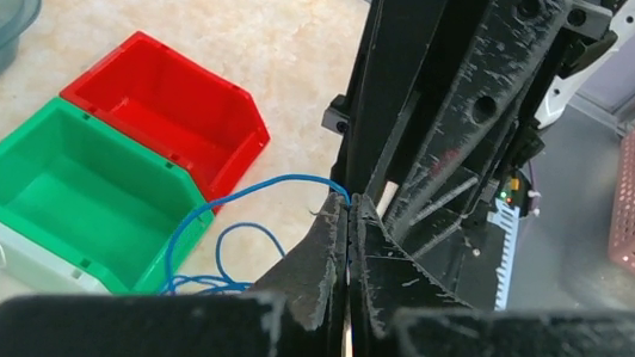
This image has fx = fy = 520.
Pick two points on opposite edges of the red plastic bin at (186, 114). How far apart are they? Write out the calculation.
Actual size ≈ 18.2 cm
Opposite edges: (102, 58), (251, 162)
Size in the image = √((251 − 102)² + (162 − 58)²) = 182 px
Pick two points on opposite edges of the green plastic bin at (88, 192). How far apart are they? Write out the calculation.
Actual size ≈ 11.9 cm
Opposite edges: (46, 248), (118, 131)
Size in the image = √((118 − 46)² + (248 − 131)²) = 137 px
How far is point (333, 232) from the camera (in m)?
0.108
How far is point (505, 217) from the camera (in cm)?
68.8
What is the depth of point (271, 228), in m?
0.563
